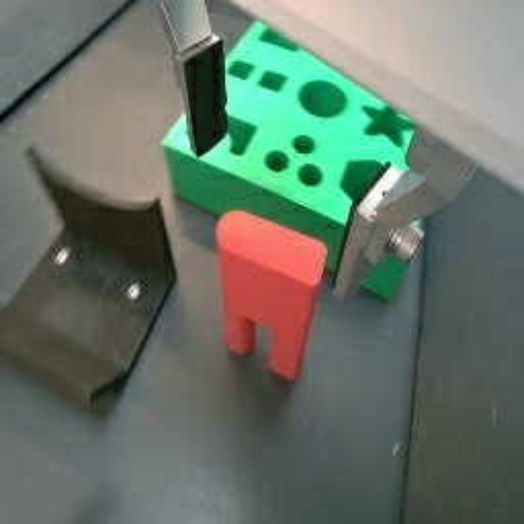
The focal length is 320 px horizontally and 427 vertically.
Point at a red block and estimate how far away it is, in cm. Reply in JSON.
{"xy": [271, 273], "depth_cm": 17.3}
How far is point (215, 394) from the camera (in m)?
0.241
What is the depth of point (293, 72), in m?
0.354
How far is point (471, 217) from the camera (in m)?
0.277
